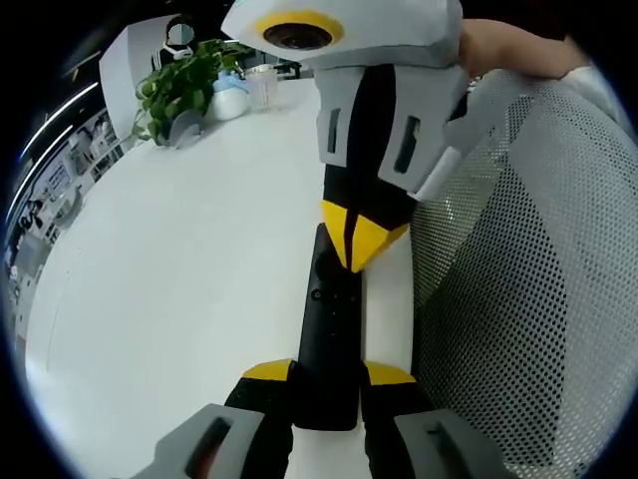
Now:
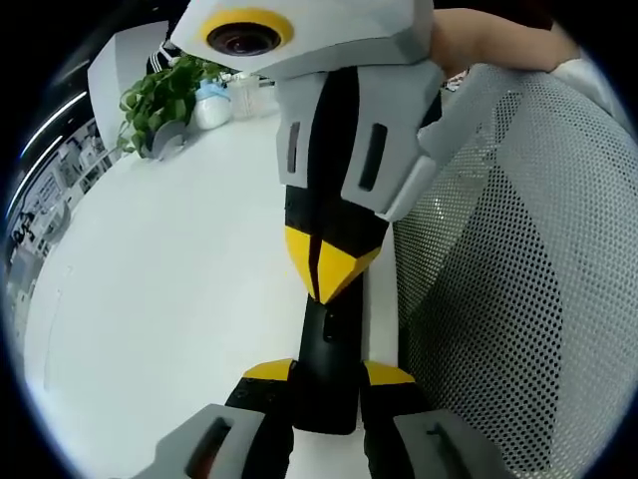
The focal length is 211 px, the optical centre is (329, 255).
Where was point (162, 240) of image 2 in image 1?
[177, 225]
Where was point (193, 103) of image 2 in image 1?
[211, 94]
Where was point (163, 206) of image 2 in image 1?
[179, 192]
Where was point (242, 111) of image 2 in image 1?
[260, 103]
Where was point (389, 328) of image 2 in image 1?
[397, 319]
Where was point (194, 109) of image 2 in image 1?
[212, 99]
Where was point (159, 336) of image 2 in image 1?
[169, 317]
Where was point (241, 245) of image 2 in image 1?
[257, 232]
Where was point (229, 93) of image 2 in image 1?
[247, 85]
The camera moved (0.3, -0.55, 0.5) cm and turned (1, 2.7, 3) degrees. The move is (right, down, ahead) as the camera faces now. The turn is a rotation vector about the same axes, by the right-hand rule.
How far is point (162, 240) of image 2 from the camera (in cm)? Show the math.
In image 1: (177, 225)
Lens distortion: too large to triangulate
Estimated depth ≈ 19.0 cm
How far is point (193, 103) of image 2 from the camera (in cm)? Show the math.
In image 1: (211, 94)
Lens distortion: too large to triangulate
Estimated depth ≈ 35.9 cm
